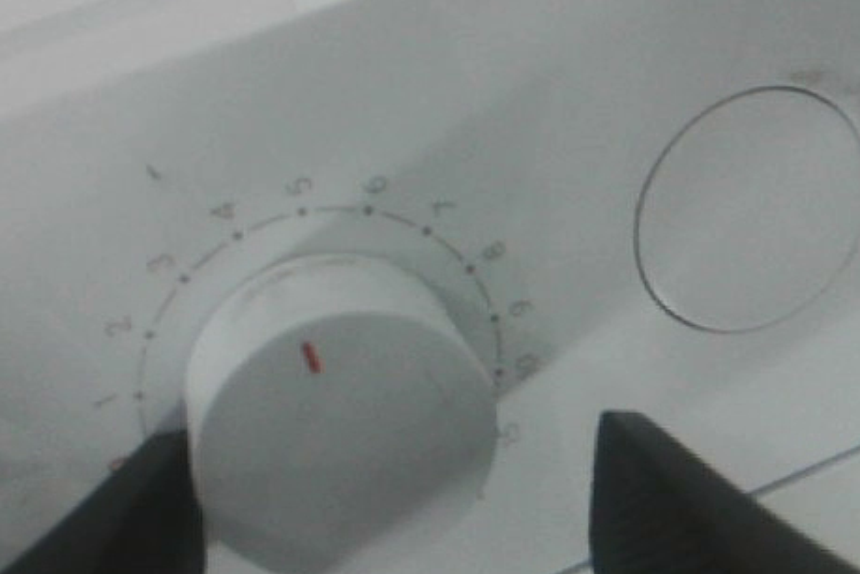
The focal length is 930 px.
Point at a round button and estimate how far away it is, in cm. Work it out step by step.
Location: (752, 212)
Opposite edges: (660, 303), (846, 117)
Size in pixels = √((846 - 660)² + (303 - 117)²) = 263 px
Actual size ≈ 3.5 cm
Depth = focal length · actual size / size in pixels = 930 · 3.5 / 263 = 12.4 cm
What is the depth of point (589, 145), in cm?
12.2
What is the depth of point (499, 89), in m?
0.117
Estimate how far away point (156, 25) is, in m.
0.137
